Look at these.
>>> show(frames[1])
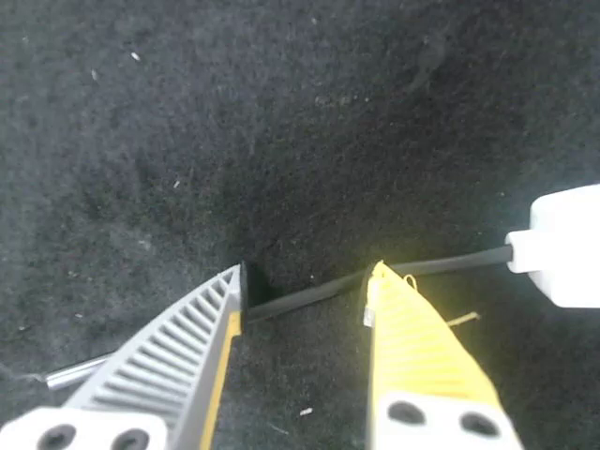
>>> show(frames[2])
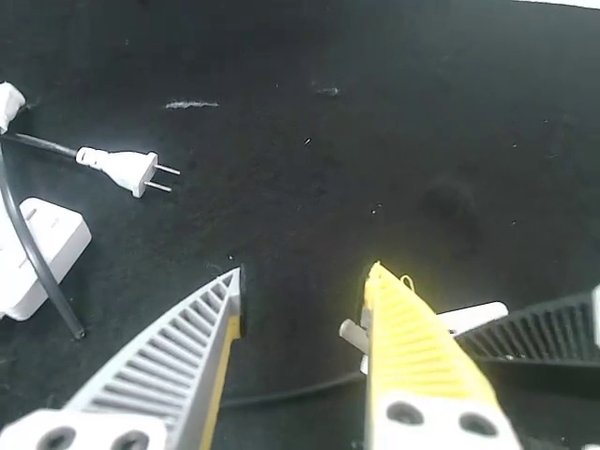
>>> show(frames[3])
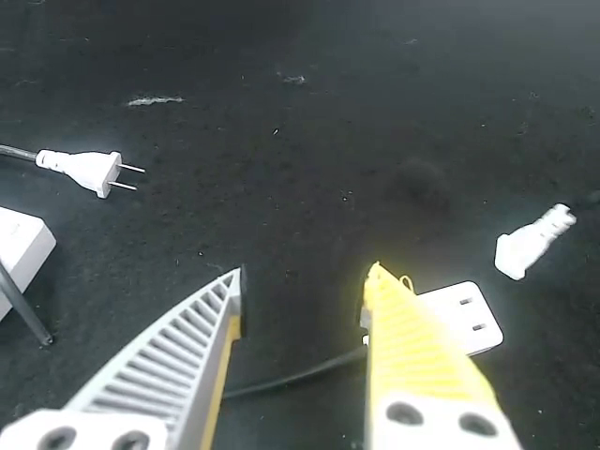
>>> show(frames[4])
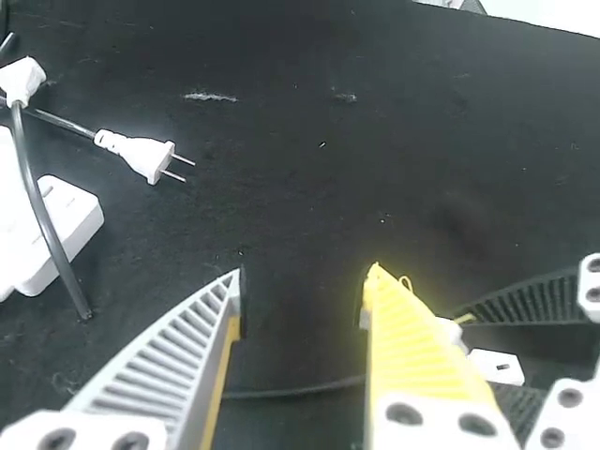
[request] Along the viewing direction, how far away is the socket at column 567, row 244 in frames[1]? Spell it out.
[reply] One hundred twenty millimetres
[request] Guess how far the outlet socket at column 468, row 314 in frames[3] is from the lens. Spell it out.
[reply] One hundred eighty-six millimetres
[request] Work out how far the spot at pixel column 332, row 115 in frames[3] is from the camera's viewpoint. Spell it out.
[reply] Two hundred eighty-seven millimetres
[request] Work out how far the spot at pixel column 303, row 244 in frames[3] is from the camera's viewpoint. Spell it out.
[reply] Two hundred twenty-two millimetres
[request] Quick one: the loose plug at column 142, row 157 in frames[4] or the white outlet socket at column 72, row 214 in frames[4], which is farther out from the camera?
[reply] The loose plug
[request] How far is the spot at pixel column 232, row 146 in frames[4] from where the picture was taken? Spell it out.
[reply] Two hundred sixty-one millimetres
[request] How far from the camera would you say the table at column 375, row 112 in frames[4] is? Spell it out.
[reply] Three hundred eight millimetres
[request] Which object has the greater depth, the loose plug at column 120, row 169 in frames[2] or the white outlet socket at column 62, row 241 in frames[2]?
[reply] The loose plug
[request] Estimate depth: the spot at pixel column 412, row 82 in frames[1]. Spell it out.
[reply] One hundred thirty-five millimetres
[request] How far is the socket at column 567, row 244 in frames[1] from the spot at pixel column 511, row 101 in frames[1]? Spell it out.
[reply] Forty-seven millimetres
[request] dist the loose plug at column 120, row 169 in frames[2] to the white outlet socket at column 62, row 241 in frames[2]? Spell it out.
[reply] Fifty-four millimetres
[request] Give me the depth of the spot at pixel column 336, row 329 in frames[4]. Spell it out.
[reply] Two hundred four millimetres
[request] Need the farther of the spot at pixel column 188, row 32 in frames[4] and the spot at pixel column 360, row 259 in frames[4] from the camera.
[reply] The spot at pixel column 188, row 32 in frames[4]
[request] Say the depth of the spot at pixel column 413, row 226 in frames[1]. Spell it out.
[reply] One hundred forty-three millimetres
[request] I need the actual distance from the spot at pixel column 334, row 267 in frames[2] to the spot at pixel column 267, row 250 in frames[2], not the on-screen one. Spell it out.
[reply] Thirty-five millimetres
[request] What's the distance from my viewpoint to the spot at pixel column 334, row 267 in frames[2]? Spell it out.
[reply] Two hundred nineteen millimetres
